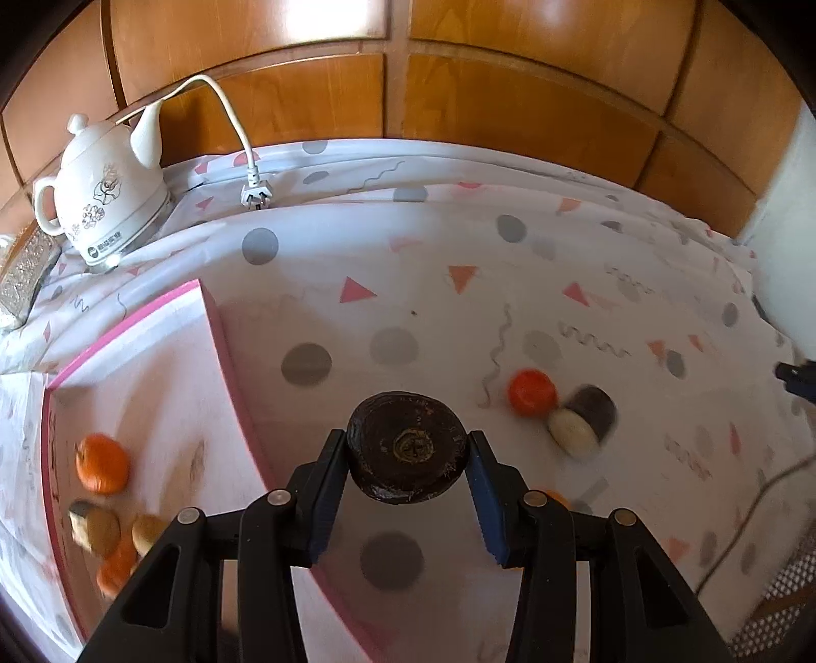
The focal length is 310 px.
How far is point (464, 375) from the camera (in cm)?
19.0
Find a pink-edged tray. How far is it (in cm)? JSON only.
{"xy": [154, 385], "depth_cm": 16.4}
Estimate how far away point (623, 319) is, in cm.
23.2
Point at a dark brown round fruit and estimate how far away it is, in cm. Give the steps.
Location: (406, 442)
Endpoints: (348, 447), (467, 447)
Apparent size = 467 - 348 = 119 px
Actual size: about 4.1 cm
Depth = focal length * actual size / apparent size = 310 * 4.1 / 119 = 10.7 cm
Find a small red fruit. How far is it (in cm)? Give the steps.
Location: (531, 392)
Endpoints: (532, 368), (532, 416)
Apparent size = 416 - 368 = 48 px
Actual size: about 2.7 cm
Depth = focal length * actual size / apparent size = 310 * 2.7 / 48 = 17.4 cm
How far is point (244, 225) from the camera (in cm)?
21.5
